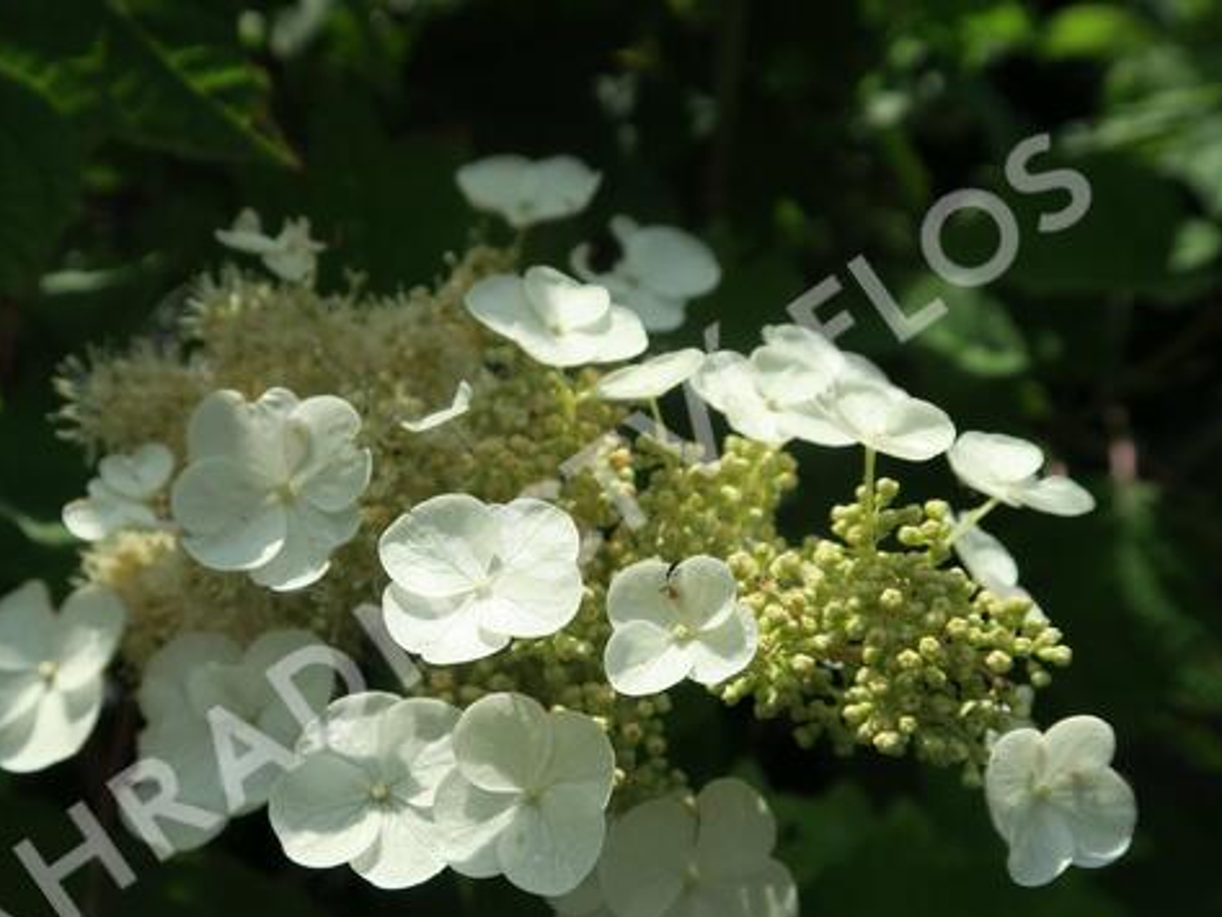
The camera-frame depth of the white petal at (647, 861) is 459 mm.
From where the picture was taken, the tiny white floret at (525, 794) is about 438 mm away.
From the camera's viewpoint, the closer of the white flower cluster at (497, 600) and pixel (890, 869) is the white flower cluster at (497, 600).
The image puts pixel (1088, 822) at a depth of 446 mm.
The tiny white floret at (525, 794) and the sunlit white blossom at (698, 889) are 46 mm apart.
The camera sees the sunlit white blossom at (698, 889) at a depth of 467 mm.
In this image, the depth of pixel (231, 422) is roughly 477 mm.
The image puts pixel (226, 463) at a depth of 469 mm.
